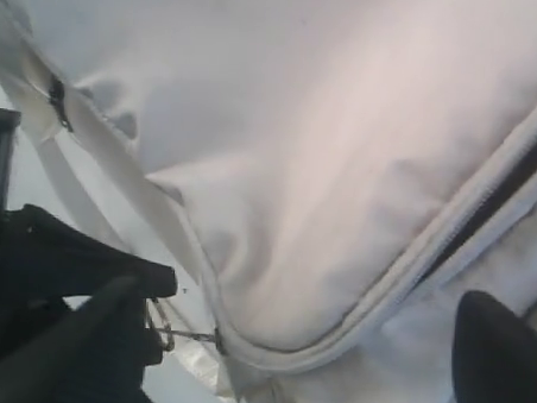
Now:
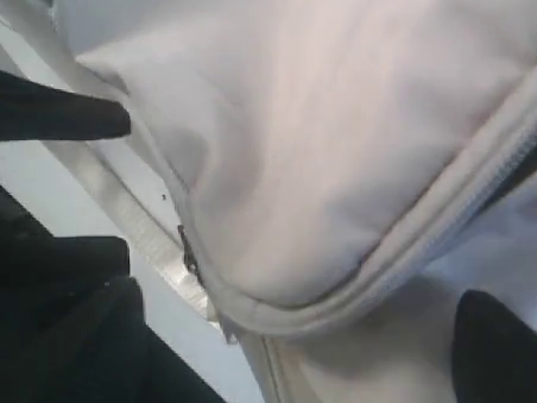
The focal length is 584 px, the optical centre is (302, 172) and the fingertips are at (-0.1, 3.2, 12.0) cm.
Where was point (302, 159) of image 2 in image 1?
[308, 251]
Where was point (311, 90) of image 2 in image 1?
[313, 209]
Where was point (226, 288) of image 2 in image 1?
[241, 342]
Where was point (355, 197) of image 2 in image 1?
[344, 273]
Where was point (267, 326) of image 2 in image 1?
[274, 365]
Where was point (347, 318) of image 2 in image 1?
[333, 356]
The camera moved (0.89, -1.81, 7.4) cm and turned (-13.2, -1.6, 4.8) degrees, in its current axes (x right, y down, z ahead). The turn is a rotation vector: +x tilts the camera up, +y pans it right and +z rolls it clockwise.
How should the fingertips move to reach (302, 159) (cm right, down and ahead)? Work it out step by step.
Same point in image 1: (308, 251)
Lens distortion: small
With the camera's turn undone = (308, 251) rotated by (13.2, 1.6, -4.8) degrees = (325, 114)
Disparity in y = 114 - 159 = -45 px
Pixels from centre = 114 - 172 = -58 px
Depth = (focal length · move down - pixels from centre · move ahead) / disparity = (584 · (-1.81) - (-58) · 7.4) / (-45) = (-1057.04 - (-429.2)) / (-45) = -627.84 / (-45) = 14.0 cm
Right of the camera = (x - centre x) · depth / focal length = (302 - 302) · 14.0 / 584 = 0.0 cm
Down from the camera = (y - centre y) · depth / focal length = (159 - 172) · 14.0 / 584 = -0.3 cm
From the fingertips = (right, down, depth) - fingertips = (0.0, -0.3, 14.0) - (-0.1, 3.2, 12.0) = (0.1, -3.5, 2.0) cm
Would closing now pinch that exact spot? no
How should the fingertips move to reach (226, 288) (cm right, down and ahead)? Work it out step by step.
Same point in image 1: (241, 342)
Lens distortion: small
With the camera's turn undone = (241, 342) rotated by (13.2, 1.6, -4.8) degrees = (268, 206)
Disparity in y = 206 - 288 = -82 px
Pixels from centre = 206 - 172 = 34 px
Depth = (focal length · move down - pixels from centre · move ahead) / disparity = (584 · (-1.81) - 34 · 7.4) / (-82) = (-1057.04 - 251.6) / (-82) = -1308.64 / (-82) = 16.0 cm
Right of the camera = (x - centre x) · depth / focal length = (226 - 302) · 16.0 / 584 = -2.1 cm
Down from the camera = (y - centre y) · depth / focal length = (288 - 172) · 16.0 / 584 = 3.2 cm
From the fingertips = (right, down, depth) - fingertips = (-2.1, 3.2, 16.0) - (-0.1, 3.2, 12.0) = (-2.0, 0.0, 4.0) cm
Would closing now pinch that exact spot? no
